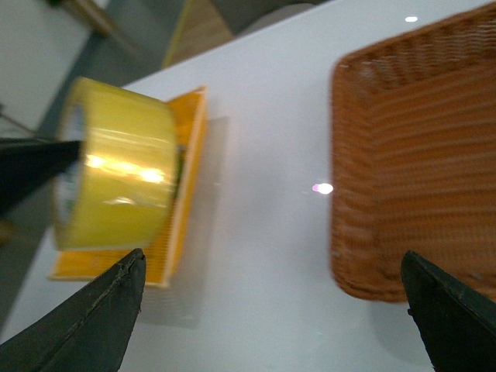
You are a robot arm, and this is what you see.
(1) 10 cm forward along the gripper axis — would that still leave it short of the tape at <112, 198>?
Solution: no
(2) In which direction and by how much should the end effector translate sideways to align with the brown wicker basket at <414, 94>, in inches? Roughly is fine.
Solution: Around 9 in to the right.
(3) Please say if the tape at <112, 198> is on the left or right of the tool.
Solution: That's left.
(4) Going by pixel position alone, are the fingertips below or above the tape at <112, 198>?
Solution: The fingertips appear below the tape at <112, 198> in the frame.
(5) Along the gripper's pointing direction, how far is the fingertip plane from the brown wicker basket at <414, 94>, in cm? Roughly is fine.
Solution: The brown wicker basket at <414, 94>: 36 cm.
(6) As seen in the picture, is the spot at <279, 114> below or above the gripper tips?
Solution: In the picture, the spot at <279, 114> is above the gripper tips.
